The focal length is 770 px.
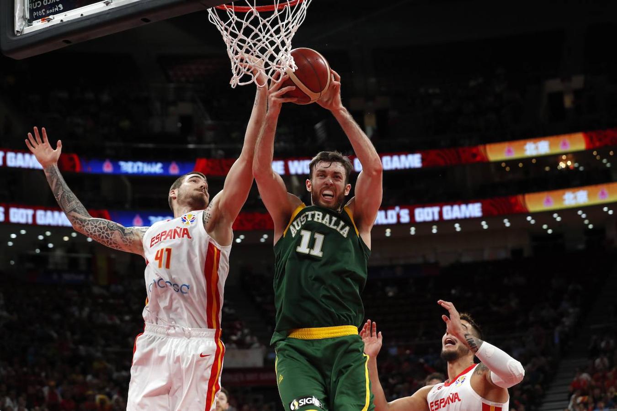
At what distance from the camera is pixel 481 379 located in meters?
5.54

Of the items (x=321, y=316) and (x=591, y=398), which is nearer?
(x=321, y=316)

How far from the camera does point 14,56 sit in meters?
4.69

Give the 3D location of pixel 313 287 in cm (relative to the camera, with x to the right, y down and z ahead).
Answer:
(3, 47, 449)

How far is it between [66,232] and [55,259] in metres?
2.23

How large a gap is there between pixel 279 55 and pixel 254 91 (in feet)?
84.6

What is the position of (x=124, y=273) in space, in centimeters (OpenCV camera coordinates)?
(-655, 242, 2748)

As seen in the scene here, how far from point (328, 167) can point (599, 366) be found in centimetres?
1502

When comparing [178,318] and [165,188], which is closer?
[178,318]

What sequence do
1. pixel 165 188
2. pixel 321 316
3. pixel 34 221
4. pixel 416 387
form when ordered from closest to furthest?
pixel 321 316 → pixel 416 387 → pixel 34 221 → pixel 165 188

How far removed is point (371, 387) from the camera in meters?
5.60

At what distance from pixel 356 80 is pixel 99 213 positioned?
11.8 m

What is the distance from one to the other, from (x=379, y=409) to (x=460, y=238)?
2427 cm

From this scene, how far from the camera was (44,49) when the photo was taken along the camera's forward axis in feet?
15.0

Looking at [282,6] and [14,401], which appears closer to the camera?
[282,6]

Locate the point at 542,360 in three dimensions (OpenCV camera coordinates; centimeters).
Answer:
(567, 377, 1867)

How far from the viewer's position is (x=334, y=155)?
15.8ft

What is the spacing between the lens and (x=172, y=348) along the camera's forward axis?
4.55 m

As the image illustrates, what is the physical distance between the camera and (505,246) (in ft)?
95.6

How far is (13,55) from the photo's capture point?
4684 mm

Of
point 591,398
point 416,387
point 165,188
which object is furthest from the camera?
point 165,188

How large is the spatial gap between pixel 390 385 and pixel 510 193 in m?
9.63

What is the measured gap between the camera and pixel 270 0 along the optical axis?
20.7 ft
